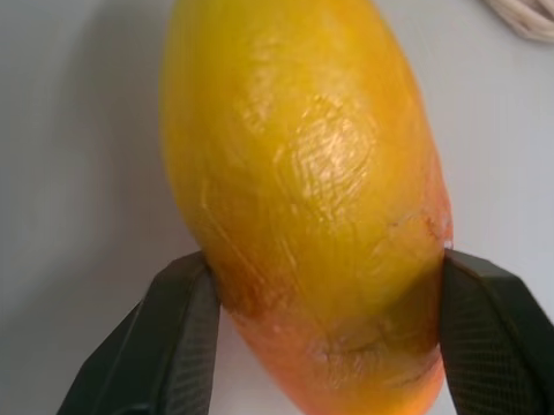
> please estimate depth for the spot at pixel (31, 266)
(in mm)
Approximately 102mm.
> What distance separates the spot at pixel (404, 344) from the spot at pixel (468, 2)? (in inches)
Roughly 7.7in.
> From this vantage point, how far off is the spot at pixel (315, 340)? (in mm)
The spot at pixel (315, 340) sits about 80mm away.
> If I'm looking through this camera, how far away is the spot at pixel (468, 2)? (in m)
0.219m from the camera.
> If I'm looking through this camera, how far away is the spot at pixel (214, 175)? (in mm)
I'd estimate 70mm.
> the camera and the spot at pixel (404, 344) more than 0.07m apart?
yes
